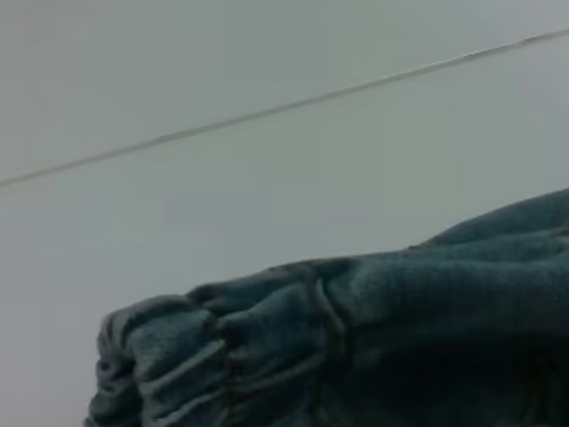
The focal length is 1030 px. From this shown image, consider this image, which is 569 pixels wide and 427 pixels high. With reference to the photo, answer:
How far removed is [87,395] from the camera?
0.279 meters

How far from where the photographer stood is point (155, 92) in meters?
0.432

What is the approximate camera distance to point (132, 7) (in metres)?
0.512

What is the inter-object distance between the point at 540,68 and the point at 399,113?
0.075 meters

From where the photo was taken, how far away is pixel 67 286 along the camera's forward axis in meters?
0.319

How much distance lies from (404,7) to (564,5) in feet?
0.250

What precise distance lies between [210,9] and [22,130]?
0.469 feet

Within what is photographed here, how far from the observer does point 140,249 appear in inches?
13.27

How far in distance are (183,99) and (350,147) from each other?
3.06 inches

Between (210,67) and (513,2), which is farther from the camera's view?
(513,2)

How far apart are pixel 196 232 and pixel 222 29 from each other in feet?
0.556

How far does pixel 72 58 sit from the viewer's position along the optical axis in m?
0.461

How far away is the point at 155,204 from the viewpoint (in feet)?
1.181

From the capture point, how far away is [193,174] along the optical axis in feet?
1.235

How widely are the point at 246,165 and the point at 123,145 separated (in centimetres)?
5.0

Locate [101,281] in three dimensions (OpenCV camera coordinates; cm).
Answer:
(-5.7, 2.1, 32.3)

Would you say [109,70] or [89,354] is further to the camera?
[109,70]

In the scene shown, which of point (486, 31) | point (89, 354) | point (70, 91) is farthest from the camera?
point (486, 31)

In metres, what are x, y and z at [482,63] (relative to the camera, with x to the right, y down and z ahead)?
(0.086, -0.065, 0.457)

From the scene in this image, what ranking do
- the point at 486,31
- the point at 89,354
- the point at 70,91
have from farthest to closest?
the point at 486,31 → the point at 70,91 → the point at 89,354

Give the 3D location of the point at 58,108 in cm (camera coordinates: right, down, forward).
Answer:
(-9.2, -4.3, 41.9)

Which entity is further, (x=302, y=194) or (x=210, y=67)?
(x=210, y=67)

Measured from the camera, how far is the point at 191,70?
451 mm
